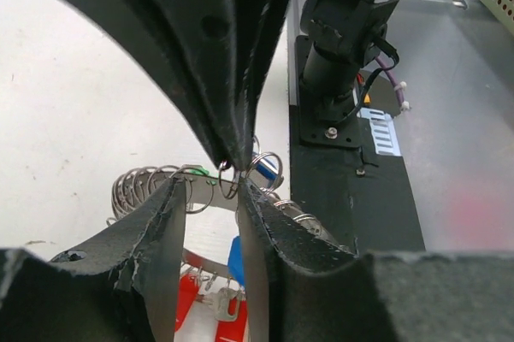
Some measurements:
Robot, is the red tag near [192, 288] under 30 centimeters from your finger tips? yes
